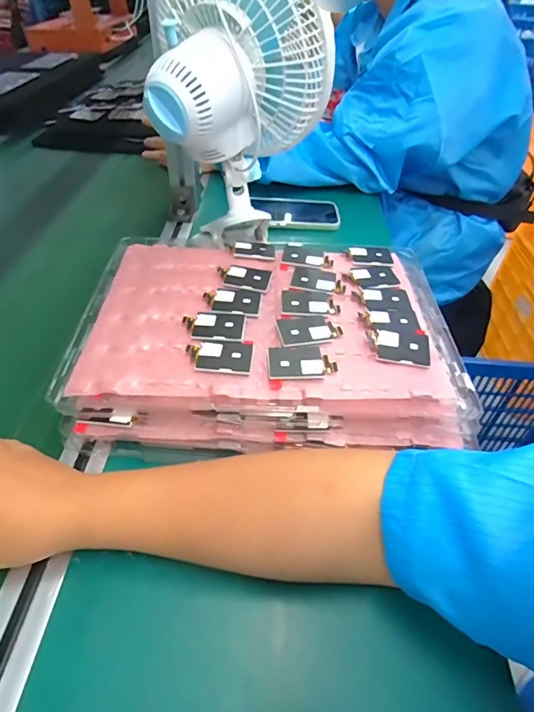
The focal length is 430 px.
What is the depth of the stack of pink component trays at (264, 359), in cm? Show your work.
Opposite edges: (48, 386), (479, 403)
Physical size: about 43.4 cm
Size in the image = sqrt((479 - 48)^2 + (403 - 386)^2) = 431 px
Depth = focal length * physical size / size in the image = 430 * 43.4 / 431 = 43.3 cm
